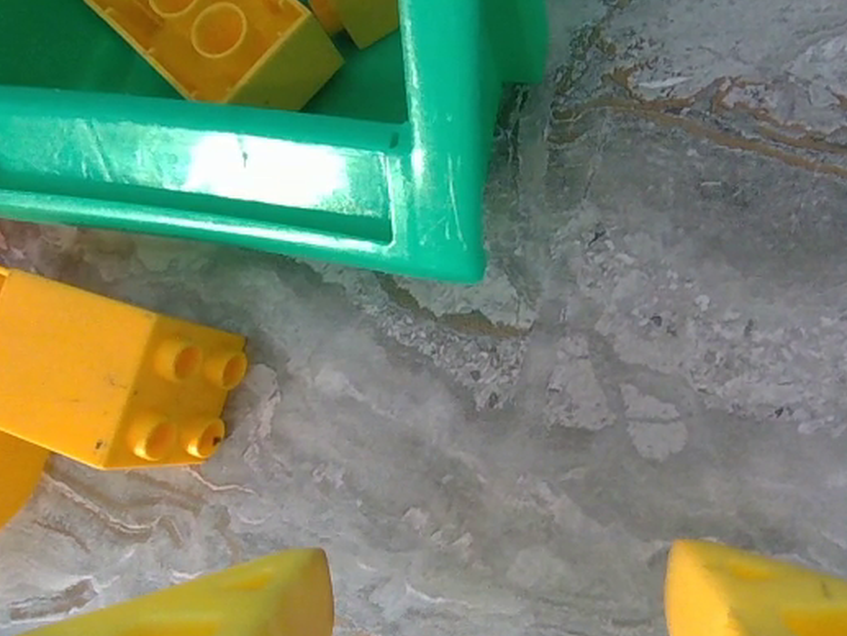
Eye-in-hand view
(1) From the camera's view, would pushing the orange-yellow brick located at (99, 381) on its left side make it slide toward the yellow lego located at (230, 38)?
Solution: Yes.
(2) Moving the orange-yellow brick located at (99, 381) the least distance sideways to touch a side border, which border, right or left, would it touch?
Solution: Left.
